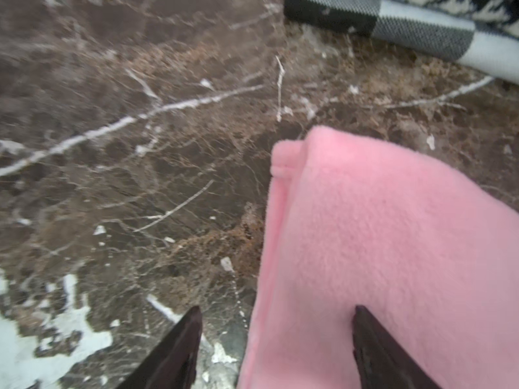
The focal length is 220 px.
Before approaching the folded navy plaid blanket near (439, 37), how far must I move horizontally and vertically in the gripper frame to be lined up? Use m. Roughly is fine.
0.13 m right and 0.12 m up.

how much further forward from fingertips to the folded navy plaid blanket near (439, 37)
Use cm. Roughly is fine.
15 cm.

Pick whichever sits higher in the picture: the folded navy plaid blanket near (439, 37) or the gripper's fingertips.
The folded navy plaid blanket near (439, 37).

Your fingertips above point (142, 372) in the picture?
Yes.

